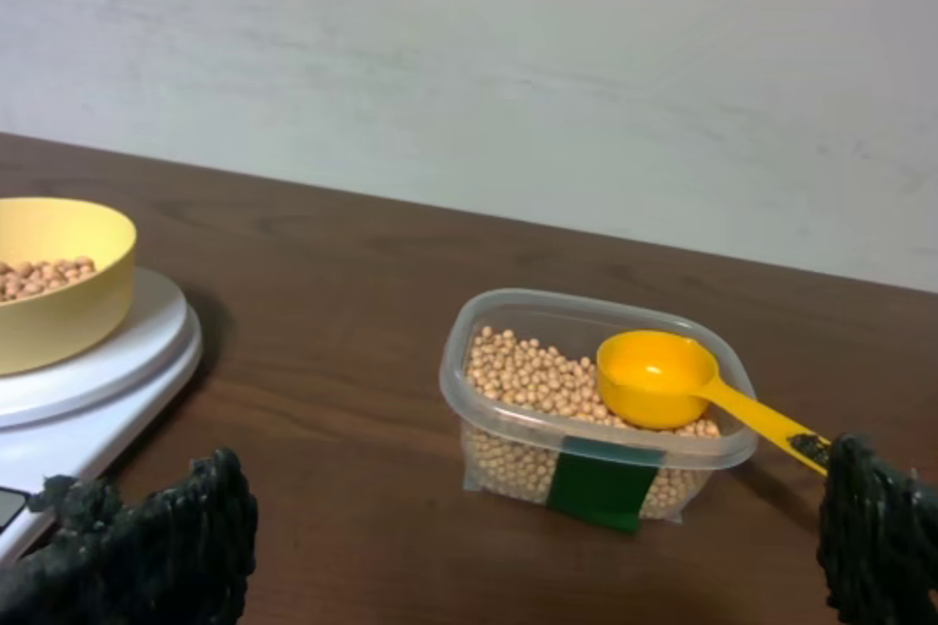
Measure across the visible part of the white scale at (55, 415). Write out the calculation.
Real size: about 6.0 cm
Opposite edges: (12, 376), (105, 466)
Size in the image = sqrt((105 - 12)^2 + (466 - 376)^2) = 129 px
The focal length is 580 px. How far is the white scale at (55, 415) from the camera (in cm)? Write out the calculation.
Distance = focal length * real size / size in the image = 580 * 6.0 / 129 = 27.0 cm
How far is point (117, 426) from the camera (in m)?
0.277
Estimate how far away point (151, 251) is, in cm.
46.5
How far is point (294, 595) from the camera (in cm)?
24.2
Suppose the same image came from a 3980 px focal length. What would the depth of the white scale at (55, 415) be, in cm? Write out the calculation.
Distance = focal length * real size / size in the image = 3980 * 6.0 / 129 = 185.1 cm
